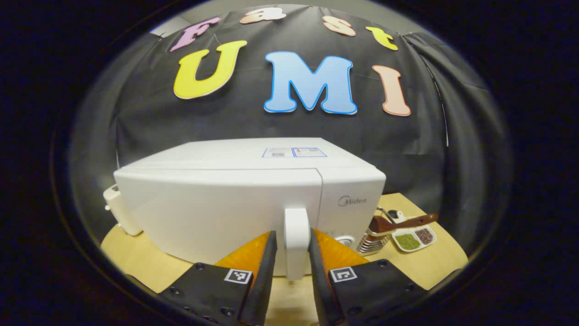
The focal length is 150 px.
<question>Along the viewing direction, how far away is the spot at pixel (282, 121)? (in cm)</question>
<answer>52.2 centimeters</answer>
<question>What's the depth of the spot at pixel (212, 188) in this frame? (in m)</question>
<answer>0.119 meters</answer>
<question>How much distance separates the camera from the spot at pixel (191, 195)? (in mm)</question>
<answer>121 millimeters</answer>
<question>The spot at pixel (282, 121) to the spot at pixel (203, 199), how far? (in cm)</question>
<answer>45.8 centimeters</answer>
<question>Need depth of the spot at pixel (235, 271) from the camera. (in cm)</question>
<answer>6.2 centimeters</answer>
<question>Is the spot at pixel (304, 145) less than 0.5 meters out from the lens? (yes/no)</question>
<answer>yes</answer>
